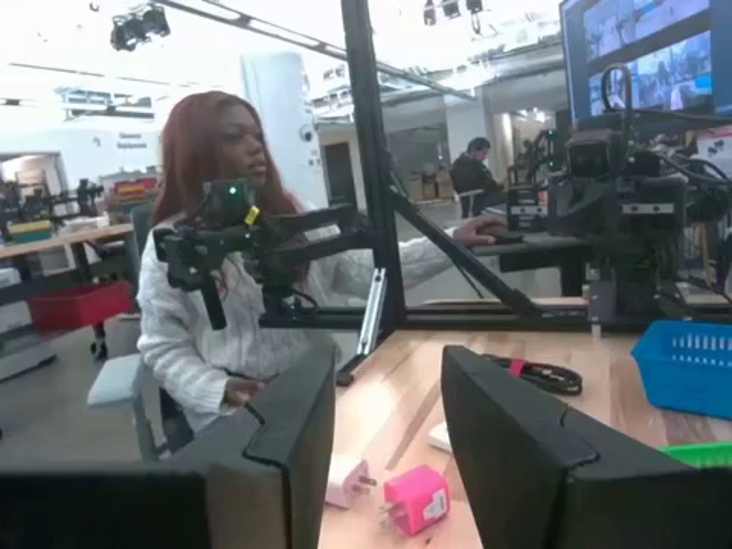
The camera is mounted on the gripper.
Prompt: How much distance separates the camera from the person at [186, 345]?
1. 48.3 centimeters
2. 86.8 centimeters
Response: 2

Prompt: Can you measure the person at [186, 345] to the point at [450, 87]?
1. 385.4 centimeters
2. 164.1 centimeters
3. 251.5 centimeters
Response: 1

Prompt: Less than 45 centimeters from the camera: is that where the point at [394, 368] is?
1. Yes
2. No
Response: 2

